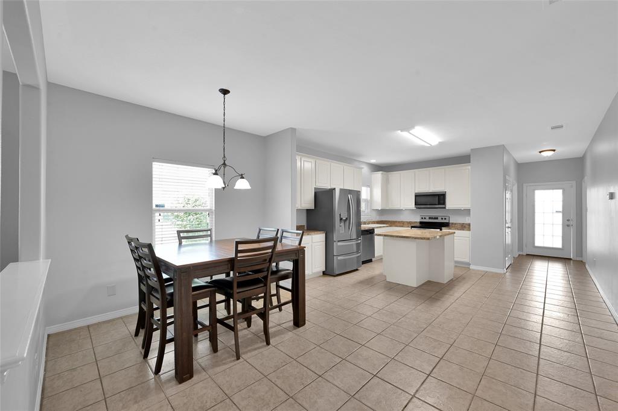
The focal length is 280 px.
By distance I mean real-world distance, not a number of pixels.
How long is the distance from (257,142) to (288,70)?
7.54ft

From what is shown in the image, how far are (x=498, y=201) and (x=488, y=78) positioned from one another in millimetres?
3481

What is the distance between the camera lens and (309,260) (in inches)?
198

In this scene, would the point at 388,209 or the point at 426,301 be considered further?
the point at 388,209

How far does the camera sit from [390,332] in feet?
9.61

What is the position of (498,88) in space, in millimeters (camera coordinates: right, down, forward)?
(2045, -1269, 3043)

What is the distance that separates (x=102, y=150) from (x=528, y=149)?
25.0ft

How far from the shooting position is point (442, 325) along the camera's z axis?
312 cm

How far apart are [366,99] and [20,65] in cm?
304

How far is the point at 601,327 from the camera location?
10.0ft

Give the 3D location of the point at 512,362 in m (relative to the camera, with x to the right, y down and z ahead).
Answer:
(1.73, 1.34, 2.39)

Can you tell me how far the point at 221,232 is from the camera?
434 cm

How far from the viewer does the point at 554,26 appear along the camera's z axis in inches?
81.2

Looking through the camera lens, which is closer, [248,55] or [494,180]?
[248,55]

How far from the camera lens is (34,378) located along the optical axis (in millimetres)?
1820

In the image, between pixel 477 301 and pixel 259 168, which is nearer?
pixel 477 301

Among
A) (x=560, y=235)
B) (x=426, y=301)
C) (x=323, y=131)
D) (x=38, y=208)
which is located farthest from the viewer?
(x=560, y=235)

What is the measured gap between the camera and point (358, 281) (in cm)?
492

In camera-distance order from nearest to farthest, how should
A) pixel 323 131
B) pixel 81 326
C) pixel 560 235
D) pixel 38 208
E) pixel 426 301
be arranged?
pixel 38 208
pixel 81 326
pixel 426 301
pixel 323 131
pixel 560 235

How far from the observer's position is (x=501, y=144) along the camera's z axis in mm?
5465

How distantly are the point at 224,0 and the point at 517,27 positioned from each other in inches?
82.8

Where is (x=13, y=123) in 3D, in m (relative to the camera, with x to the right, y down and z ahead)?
(-2.64, -0.74, 2.52)

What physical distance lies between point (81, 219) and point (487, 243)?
6.63 meters
